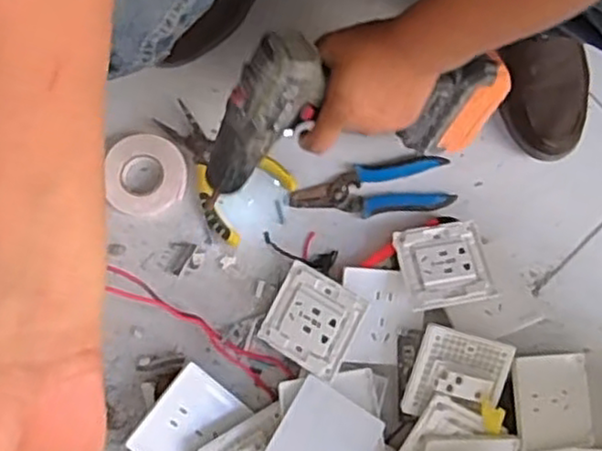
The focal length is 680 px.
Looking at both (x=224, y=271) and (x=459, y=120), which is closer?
(x=459, y=120)

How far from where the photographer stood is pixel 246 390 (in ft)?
2.26

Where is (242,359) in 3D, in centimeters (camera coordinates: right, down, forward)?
(-5.4, 12.4, 69.2)

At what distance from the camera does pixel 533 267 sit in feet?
2.35

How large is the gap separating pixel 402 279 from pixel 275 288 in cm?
12.6

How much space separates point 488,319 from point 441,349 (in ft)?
0.19

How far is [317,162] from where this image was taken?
0.71 m

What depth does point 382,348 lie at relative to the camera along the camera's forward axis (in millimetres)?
687

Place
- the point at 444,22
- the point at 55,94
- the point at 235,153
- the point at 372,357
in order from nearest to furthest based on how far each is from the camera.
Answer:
the point at 55,94 < the point at 444,22 < the point at 235,153 < the point at 372,357

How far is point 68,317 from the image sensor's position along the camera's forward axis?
0.815 ft

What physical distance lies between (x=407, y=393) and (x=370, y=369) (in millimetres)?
43

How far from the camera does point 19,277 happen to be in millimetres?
237

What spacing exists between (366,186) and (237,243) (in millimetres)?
144

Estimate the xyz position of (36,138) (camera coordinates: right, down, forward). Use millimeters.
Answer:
(-93, -32, 248)

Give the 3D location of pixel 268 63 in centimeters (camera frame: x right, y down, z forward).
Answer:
(-2.5, -12.4, 51.0)

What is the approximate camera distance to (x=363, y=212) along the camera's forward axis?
0.71 metres

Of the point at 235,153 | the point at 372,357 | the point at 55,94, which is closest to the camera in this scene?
the point at 55,94

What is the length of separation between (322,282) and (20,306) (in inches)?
17.65

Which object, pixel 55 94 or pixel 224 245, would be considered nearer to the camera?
pixel 55 94

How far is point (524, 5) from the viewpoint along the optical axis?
0.39 meters

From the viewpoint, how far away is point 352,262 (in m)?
0.70

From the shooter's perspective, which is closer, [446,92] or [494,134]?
[446,92]

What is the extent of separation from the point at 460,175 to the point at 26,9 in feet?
1.78
